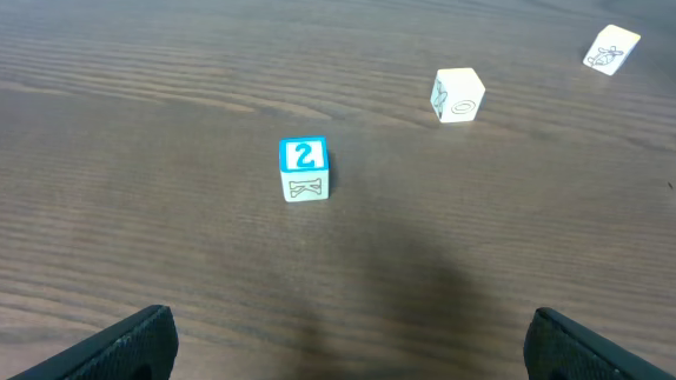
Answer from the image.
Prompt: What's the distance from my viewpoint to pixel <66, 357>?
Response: 2.6 inches

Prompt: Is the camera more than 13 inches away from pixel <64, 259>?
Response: no

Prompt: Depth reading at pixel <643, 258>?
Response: 9.2 inches

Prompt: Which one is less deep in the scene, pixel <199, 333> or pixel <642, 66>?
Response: pixel <199, 333>

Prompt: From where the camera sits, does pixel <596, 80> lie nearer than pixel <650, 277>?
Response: no

